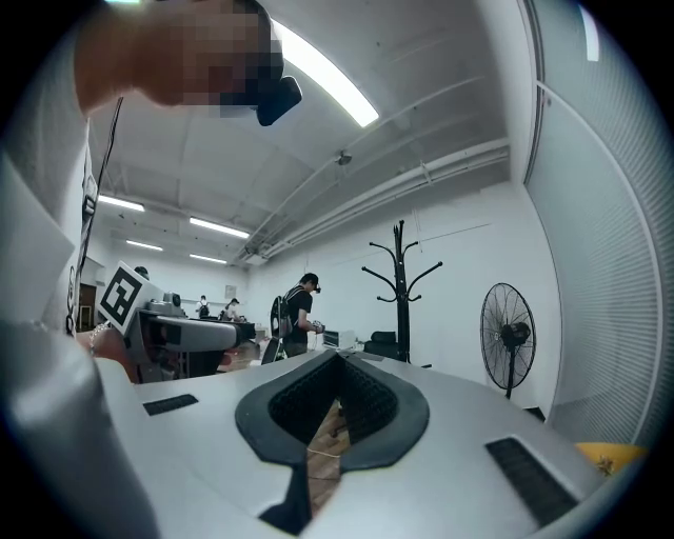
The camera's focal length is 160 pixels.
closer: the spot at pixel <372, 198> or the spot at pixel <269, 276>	spot at pixel <372, 198>
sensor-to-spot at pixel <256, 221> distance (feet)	12.6
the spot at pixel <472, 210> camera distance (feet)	5.0
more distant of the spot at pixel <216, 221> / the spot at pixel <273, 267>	spot at pixel <273, 267>
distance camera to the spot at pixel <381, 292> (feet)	7.1
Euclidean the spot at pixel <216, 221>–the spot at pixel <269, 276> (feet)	7.3
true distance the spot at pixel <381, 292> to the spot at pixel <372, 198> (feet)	4.3
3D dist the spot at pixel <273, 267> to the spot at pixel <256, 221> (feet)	4.9
